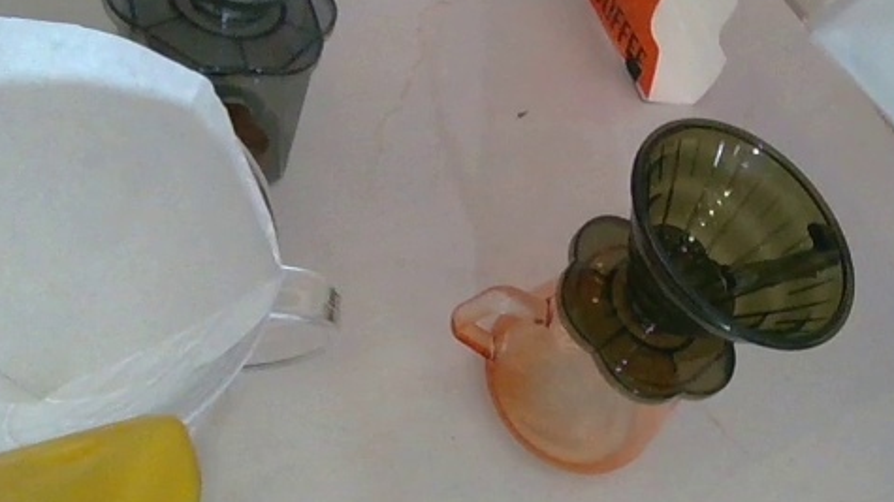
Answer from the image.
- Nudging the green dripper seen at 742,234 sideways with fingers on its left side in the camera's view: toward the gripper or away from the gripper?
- Away from the gripper
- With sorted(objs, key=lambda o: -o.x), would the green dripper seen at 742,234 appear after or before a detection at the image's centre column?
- Before
